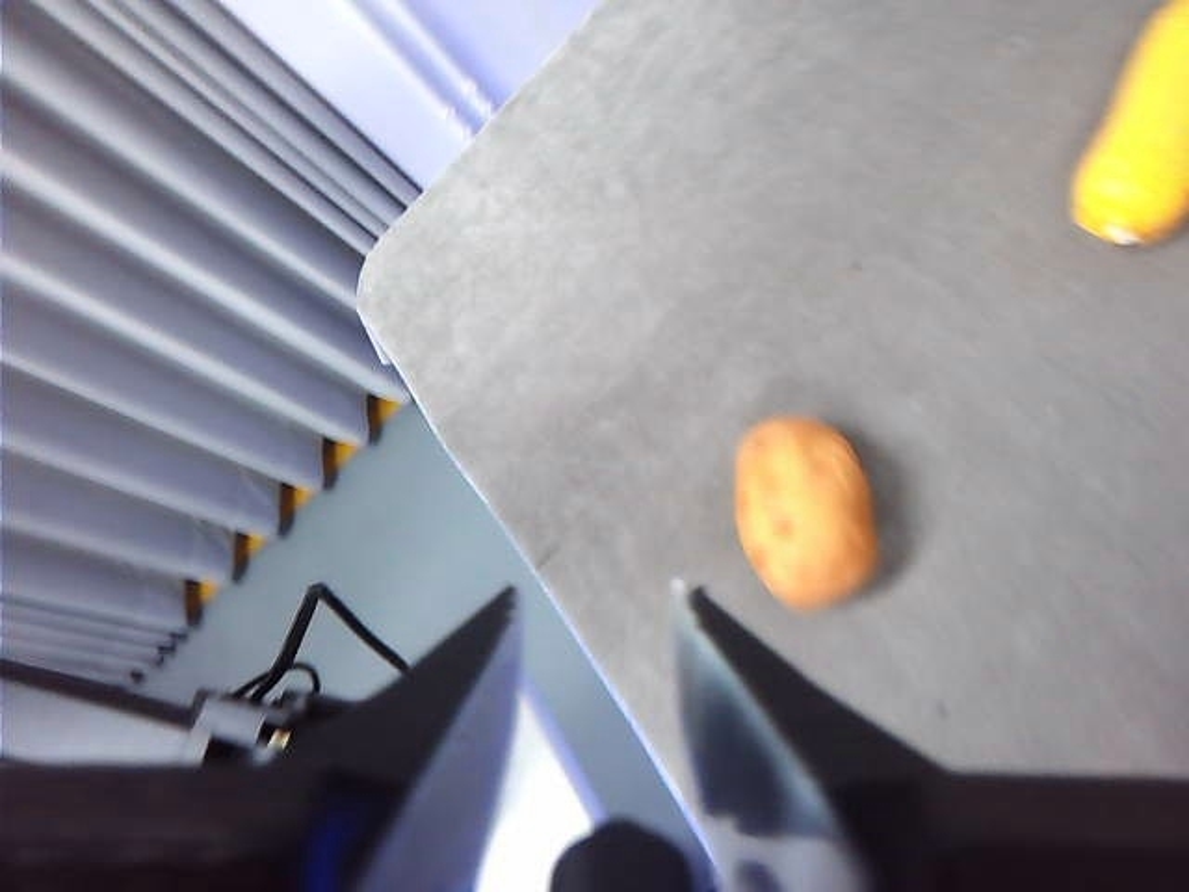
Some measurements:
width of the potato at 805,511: 2.5 in.
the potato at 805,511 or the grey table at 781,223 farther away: The grey table.
